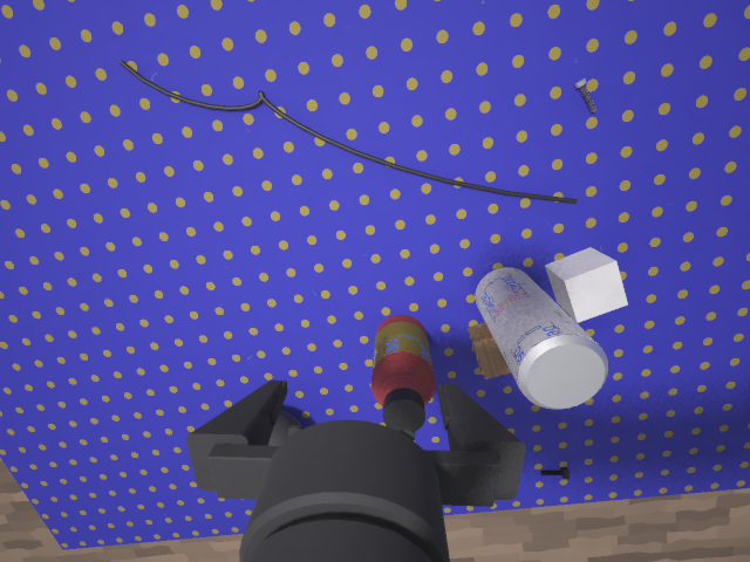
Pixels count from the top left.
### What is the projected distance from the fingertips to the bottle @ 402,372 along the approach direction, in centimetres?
9.7 cm in the pointing direction.

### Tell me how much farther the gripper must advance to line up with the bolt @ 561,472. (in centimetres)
17.3 cm in the pointing direction.

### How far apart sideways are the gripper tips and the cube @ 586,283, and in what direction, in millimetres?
170 mm right.

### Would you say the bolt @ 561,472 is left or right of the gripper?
Easy: right.

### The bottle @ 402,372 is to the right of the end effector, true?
yes

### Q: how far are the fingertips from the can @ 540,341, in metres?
My estimate: 0.117 m.

